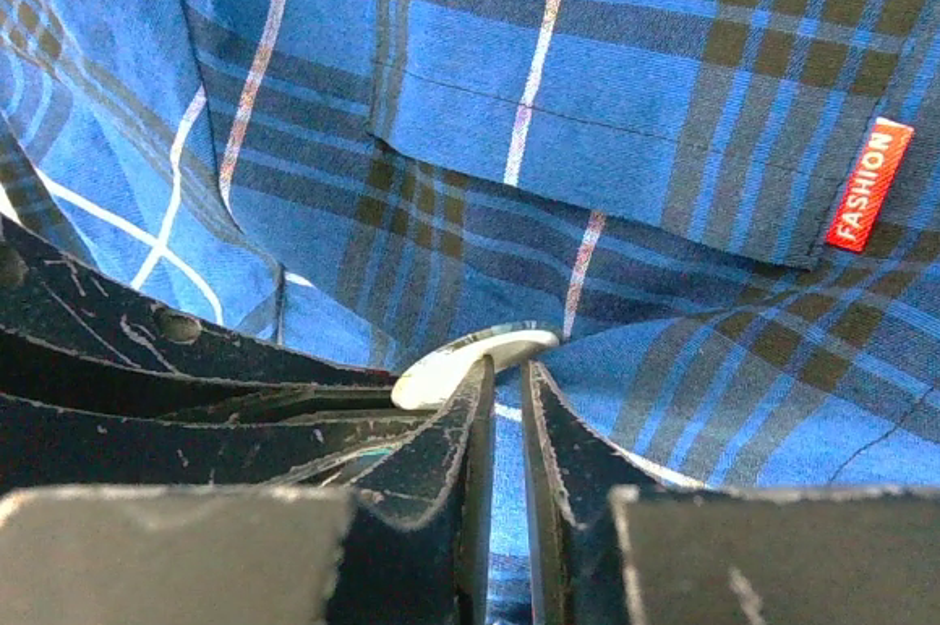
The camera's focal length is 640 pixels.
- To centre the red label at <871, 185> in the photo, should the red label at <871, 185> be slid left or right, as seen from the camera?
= left
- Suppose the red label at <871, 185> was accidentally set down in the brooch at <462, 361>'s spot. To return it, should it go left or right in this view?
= right
